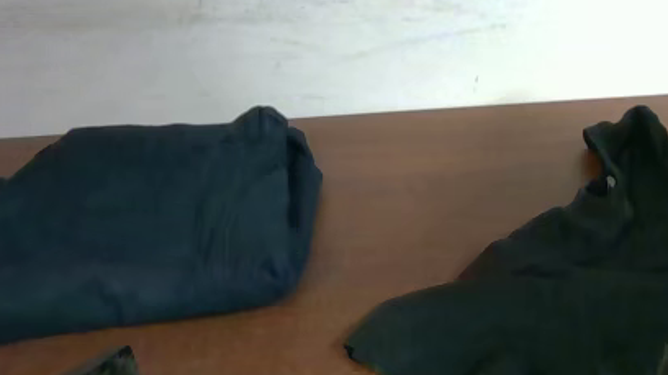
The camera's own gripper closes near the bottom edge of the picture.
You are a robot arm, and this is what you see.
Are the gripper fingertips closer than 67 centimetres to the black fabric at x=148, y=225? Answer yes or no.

yes

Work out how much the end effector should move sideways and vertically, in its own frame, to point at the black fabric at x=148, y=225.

17.9 centimetres to the left, then 11.9 centimetres down

